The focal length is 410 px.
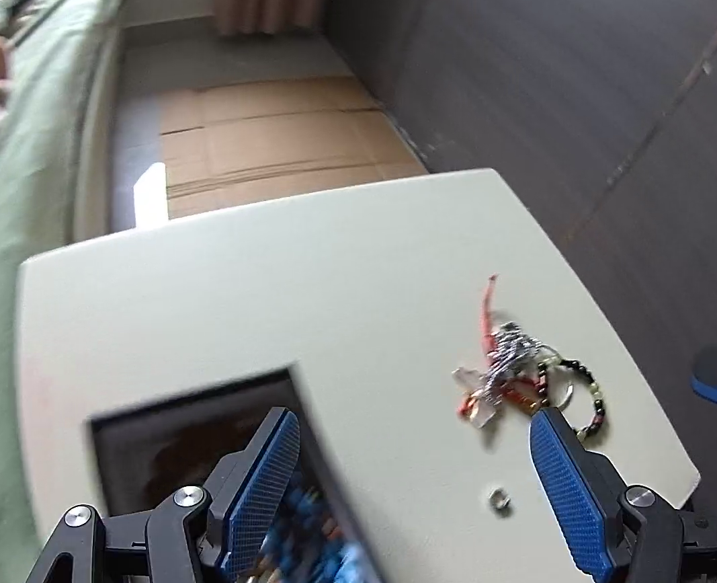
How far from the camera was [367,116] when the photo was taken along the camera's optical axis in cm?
118.7

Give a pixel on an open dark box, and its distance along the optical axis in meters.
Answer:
(171,451), 0.182 meters

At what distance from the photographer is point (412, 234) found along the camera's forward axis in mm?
321

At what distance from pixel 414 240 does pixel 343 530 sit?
0.723ft

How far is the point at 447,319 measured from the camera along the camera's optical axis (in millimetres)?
282

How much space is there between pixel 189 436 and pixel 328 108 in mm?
1171

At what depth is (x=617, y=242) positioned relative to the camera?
607 mm

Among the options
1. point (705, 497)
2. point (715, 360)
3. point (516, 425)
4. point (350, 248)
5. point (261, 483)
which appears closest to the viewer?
point (261, 483)

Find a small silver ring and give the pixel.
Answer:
(500, 501)

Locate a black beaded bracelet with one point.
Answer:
(598, 402)

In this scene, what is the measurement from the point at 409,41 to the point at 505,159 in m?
0.499

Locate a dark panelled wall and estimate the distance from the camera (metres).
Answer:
[678,39], 0.391 metres

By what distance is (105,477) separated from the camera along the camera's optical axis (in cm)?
14.2

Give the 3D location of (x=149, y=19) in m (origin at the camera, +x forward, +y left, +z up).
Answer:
(1.198, 0.848, 1.040)

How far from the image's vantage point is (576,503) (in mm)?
71

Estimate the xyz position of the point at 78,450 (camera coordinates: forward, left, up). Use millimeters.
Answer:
(183, 162, -86)

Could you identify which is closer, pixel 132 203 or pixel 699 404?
pixel 699 404

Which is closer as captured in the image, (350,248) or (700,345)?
(350,248)

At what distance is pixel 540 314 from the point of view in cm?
29.9

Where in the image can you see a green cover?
[11,122]

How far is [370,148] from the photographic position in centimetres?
109.4

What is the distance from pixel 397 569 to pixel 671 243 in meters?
0.614

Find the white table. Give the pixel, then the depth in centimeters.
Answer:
(275, 308), 26.2 centimeters
